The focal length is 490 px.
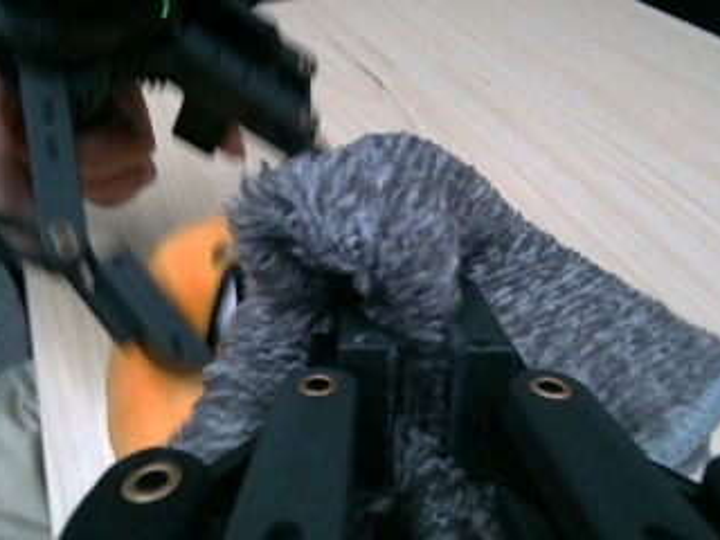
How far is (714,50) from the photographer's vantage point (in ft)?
1.458

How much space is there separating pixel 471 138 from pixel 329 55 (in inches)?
6.30

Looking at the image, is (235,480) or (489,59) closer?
(235,480)

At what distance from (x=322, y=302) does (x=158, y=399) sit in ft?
0.208

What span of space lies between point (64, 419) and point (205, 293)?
12.6 centimetres

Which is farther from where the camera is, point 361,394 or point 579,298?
point 579,298

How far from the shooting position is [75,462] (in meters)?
0.188

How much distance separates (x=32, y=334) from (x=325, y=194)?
21.1 centimetres

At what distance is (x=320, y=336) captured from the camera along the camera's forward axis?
87mm

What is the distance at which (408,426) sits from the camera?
0.081 m

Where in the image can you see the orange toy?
(183, 264)

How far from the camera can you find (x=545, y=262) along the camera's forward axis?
11.3 cm

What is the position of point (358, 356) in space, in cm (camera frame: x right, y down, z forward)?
(0.0, 1.3, 7.3)

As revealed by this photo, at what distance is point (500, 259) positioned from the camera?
112mm

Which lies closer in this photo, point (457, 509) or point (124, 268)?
point (457, 509)

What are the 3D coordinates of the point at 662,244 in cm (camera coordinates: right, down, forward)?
(17.1, -1.5, 27.7)

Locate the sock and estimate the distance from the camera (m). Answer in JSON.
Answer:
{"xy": [574, 304], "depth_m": 0.109}

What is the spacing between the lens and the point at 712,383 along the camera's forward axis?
0.096 m

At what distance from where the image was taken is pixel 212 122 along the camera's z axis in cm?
17.5
